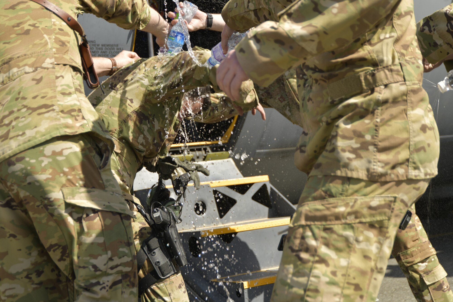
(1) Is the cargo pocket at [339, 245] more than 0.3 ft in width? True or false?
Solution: True.
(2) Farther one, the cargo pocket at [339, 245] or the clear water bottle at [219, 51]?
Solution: The clear water bottle.
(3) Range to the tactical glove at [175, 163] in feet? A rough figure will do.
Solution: 6 ft.
